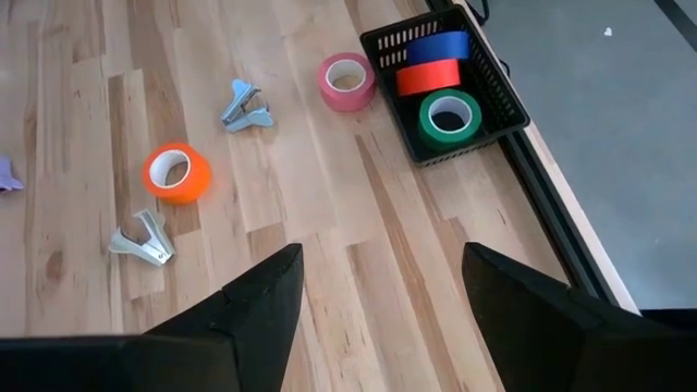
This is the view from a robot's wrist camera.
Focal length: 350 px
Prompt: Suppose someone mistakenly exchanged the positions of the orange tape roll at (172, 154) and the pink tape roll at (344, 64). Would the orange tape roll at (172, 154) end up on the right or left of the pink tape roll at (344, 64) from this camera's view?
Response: Right.

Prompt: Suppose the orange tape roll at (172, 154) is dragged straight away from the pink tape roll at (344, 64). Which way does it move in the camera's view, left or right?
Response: Left.

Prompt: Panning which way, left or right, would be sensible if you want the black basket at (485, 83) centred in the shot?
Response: Right.

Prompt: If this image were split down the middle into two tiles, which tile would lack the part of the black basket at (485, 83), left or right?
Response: Left.

